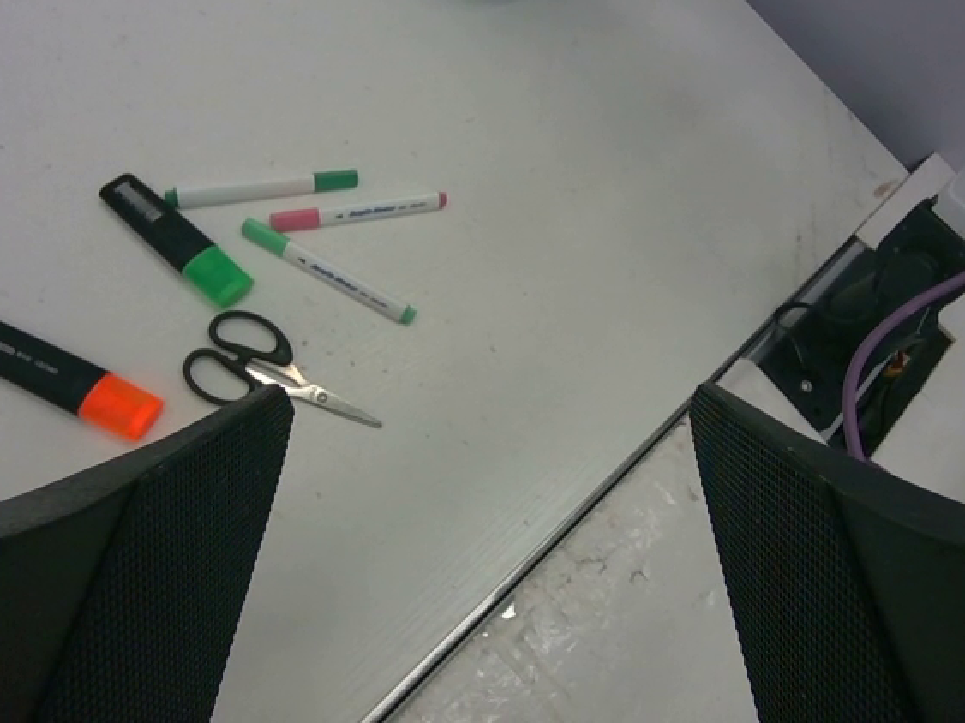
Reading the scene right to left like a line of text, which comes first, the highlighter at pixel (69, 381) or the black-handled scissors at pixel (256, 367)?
The black-handled scissors
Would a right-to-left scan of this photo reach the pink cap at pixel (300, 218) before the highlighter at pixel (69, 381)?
Yes
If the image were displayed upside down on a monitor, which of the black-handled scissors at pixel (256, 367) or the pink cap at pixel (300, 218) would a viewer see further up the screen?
The black-handled scissors
